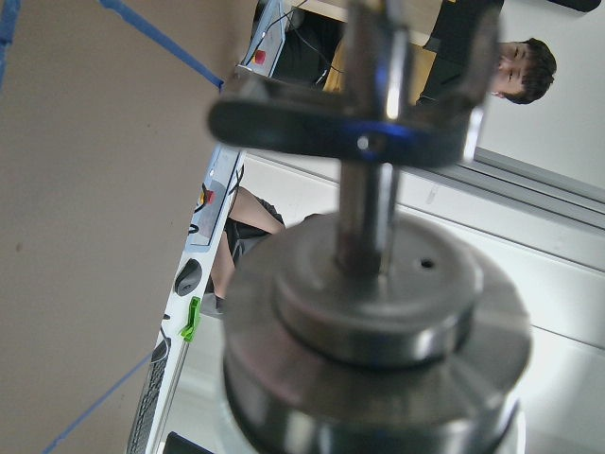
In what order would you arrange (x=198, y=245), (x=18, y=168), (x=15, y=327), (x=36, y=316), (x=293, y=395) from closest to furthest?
(x=293, y=395) < (x=18, y=168) < (x=15, y=327) < (x=36, y=316) < (x=198, y=245)

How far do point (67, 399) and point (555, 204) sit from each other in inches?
24.00

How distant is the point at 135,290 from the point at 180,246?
123 mm

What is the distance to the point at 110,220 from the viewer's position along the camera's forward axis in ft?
1.293

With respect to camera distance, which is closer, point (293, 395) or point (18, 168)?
point (293, 395)

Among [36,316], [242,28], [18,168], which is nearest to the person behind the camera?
[18,168]

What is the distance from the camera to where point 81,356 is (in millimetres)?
430

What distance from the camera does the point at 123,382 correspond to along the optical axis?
0.579 metres

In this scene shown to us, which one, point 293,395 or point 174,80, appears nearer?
point 293,395

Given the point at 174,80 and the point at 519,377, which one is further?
the point at 174,80

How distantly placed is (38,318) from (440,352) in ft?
1.087

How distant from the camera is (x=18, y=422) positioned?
1.161 feet

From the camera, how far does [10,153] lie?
250 millimetres

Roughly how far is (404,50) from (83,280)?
0.367 m

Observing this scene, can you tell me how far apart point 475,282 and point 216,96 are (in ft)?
1.639

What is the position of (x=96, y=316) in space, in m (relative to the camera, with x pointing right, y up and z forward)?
(-0.205, -0.090, 0.434)

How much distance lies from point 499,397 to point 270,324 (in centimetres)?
5.7

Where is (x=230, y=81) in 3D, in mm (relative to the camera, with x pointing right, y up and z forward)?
(-97, 190, 577)

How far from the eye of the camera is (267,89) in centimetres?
13.6

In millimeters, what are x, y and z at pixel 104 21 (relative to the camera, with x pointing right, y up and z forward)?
(-133, 137, 292)

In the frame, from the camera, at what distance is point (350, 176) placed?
0.110m

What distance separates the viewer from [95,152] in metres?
0.335

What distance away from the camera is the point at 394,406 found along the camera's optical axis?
97mm
